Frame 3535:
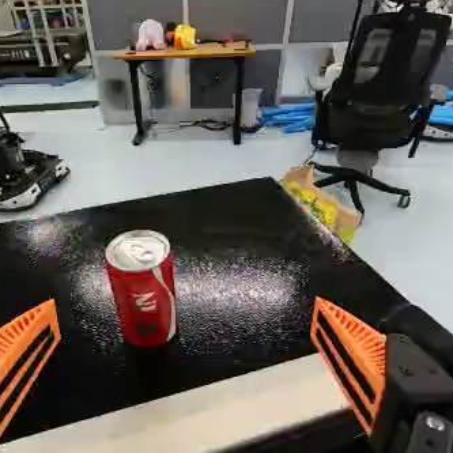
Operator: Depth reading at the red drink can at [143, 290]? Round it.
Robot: roughly 26cm
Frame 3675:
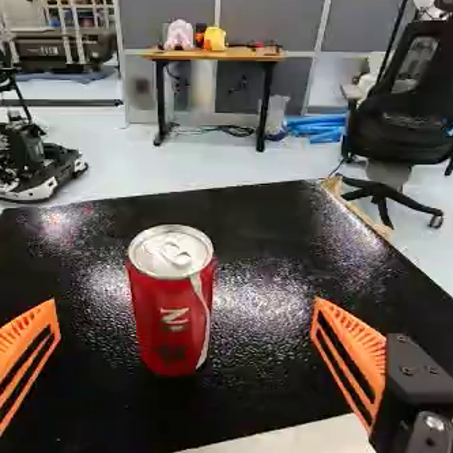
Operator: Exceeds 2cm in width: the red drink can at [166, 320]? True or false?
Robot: true
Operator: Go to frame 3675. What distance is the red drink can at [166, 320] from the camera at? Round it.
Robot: roughly 20cm
